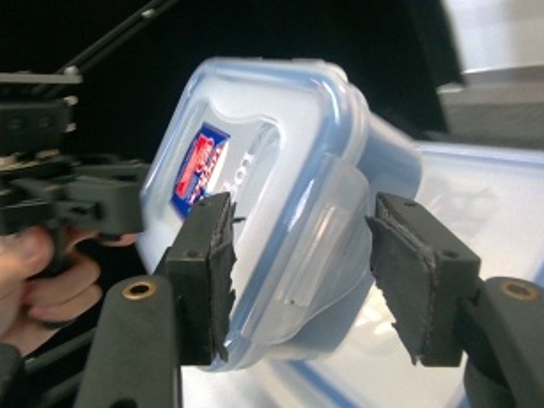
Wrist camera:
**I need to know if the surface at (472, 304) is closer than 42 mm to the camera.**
No

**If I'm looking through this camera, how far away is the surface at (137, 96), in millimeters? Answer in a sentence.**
The surface at (137, 96) is at a depth of 1096 mm.

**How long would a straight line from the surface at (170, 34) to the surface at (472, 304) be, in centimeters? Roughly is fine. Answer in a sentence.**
The Euclidean distance from the surface at (170, 34) to the surface at (472, 304) measures 118 cm.

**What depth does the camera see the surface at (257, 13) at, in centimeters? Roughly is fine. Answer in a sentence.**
The surface at (257, 13) sits 119 cm from the camera.

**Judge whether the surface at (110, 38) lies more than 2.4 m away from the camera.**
No

